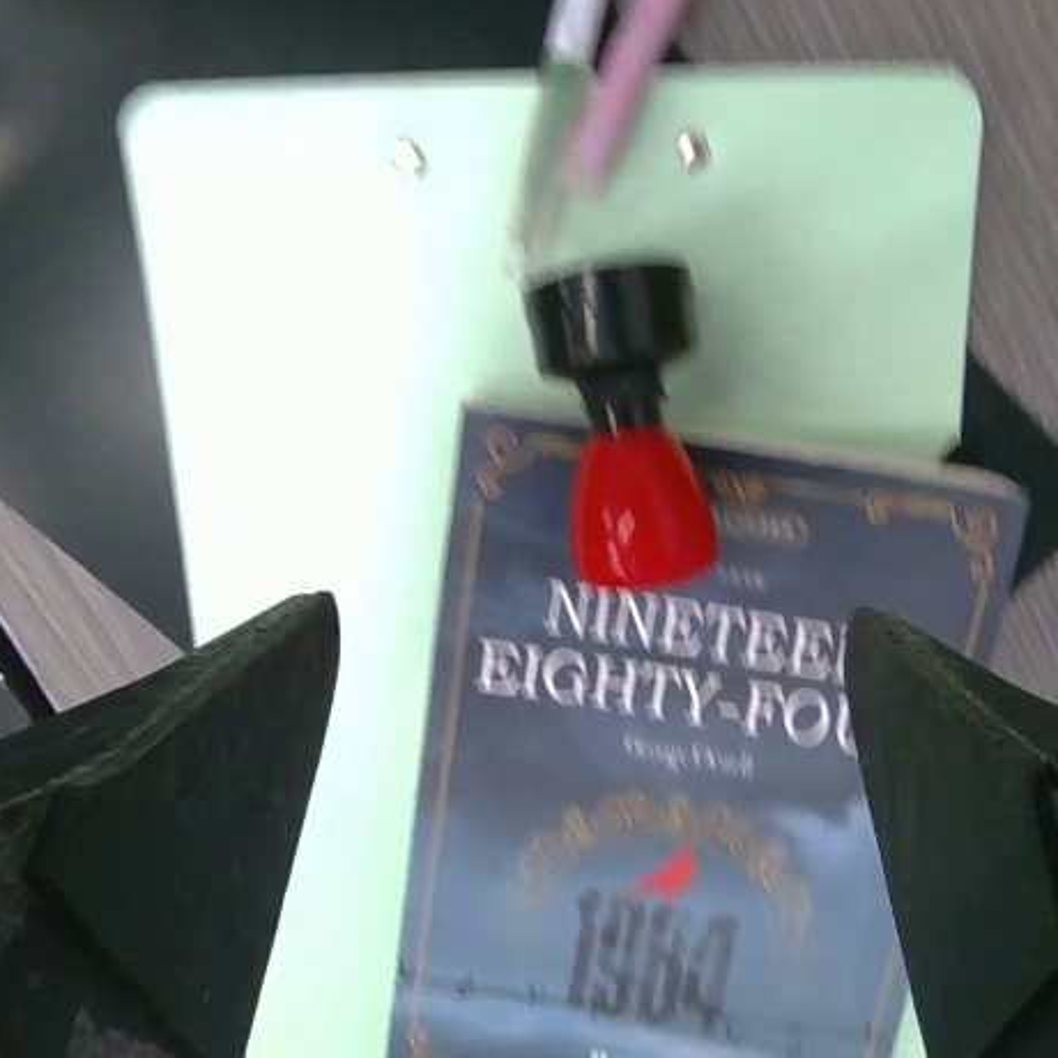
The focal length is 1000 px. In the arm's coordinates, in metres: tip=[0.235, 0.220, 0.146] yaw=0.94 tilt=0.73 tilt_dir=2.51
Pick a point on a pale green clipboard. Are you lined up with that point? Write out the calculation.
Pale green clipboard: at (323, 189)
Going straight down, the gripper lands at: (593, 523)
Gap right in the image ≈ -0.070 m
Gap up in the image ≈ 0.081 m
Image right, in the arm's axes = (cos(yaw), sin(yaw)) = (cos(0.94), sin(0.94)) = (0.590, 0.808)
Image up, in the arm's axes = (-sin(yaw), cos(yaw)) = (-0.808, 0.590)
Move = gap right · image right + gap up · image up = -0.070 · (0.590, 0.808) + 0.081 · (-0.808, 0.590) = (-0.107, -0.009) m
New position = tip + move = (0.235, 0.220) + (-0.107, -0.009) = (0.128, 0.211) m
Length of the move = √((-0.107)² + (-0.009)²) = 0.107 m
Lined up (within 0.02 m)? 0.107 ≥ 0.02, so no
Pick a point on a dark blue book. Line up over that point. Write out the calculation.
Dark blue book: at (649, 918)
Going straight down, the gripper lands at: (593, 523)
Gap right in the image ≈ 0.016 m
Gap up in the image ≈ -0.120 m
Image right, in the arm's axes = (cos(yaw), sin(yaw)) = (cos(0.94), sin(0.94)) = (0.590, 0.808)
Image up, in the arm's axes = (-sin(yaw), cos(yaw)) = (-0.808, 0.590)
Move = gap right · image right + gap up · image up = 0.016 · (0.590, 0.808) + (-0.120) · (-0.808, 0.590) = (0.106, -0.058) m
New position = tip + move = (0.235, 0.220) + (0.106, -0.058) = (0.341, 0.162) m
Length of the move = √(0.106² + (-0.058)²) = 0.121 m
Lined up before the move (within 0.02 m)? 0.121 ≥ 0.02, so no
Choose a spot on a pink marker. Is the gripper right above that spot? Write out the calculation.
Pink marker: at (635, 51)
Going straight down, the gripper lands at: (593, 523)
Gap right in the image ≈ 0.009 m
Gap up in the image ≈ 0.111 m
Image right, in the arm's axes = (cos(yaw), sin(yaw)) = (cos(0.94), sin(0.94)) = (0.590, 0.808)
Image up, in the arm's axes = (-sin(yaw), cos(yaw)) = (-0.808, 0.590)
Move = gap right · image right + gap up · image up = 0.009 · (0.590, 0.808) + 0.111 · (-0.808, 0.590) = (-0.084, 0.073) m
New position = tip + move = (0.235, 0.220) + (-0.084, 0.073) = (0.151, 0.293) m
Length of the move = √((-0.084)² + 0.073²) = 0.111 m
Lined up (within 0.02 m)? 0.111 ≥ 0.02, so no
